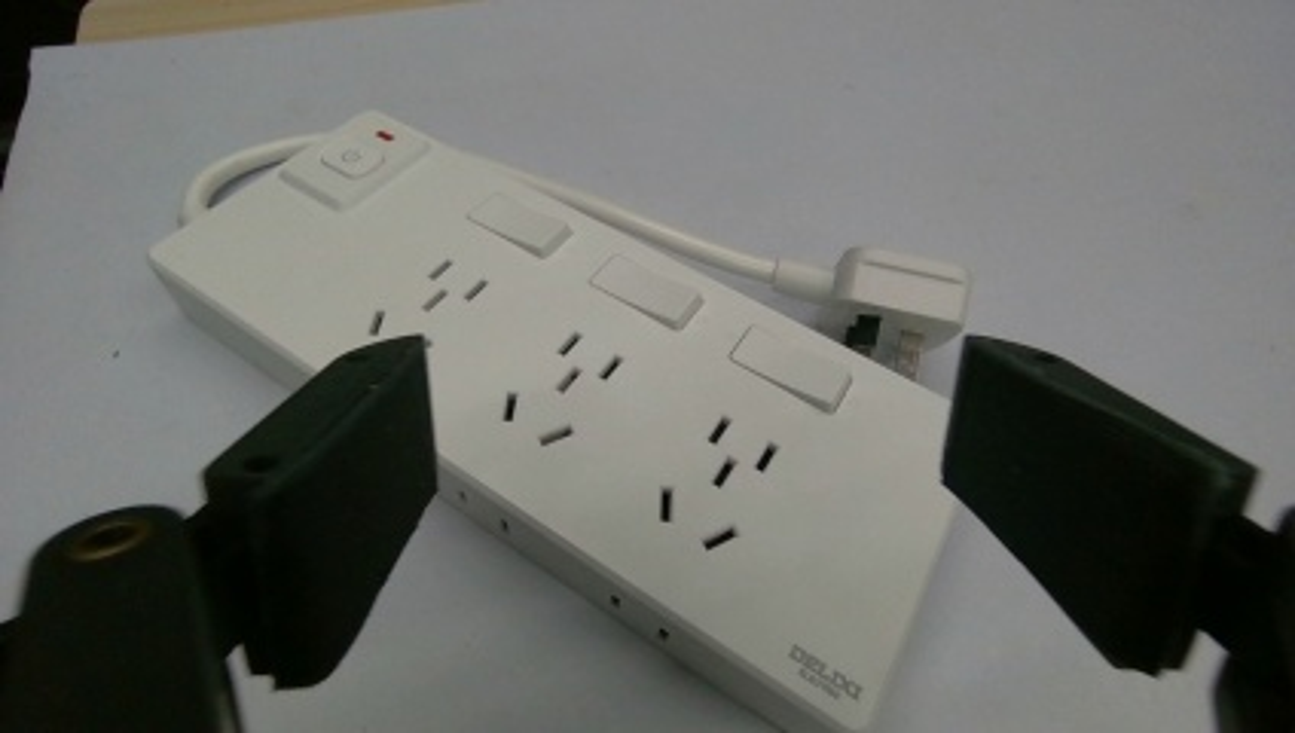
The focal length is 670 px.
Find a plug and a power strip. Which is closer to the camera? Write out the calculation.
Plug: pixel (896, 303), depth ≈ 17.9 cm
Power strip: pixel (685, 450), depth ≈ 15.6 cm
Compare the depths: 15.6 < 17.9
Closer: power strip
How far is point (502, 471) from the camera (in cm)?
15.0
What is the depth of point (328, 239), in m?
0.186
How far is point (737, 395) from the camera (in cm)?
16.6
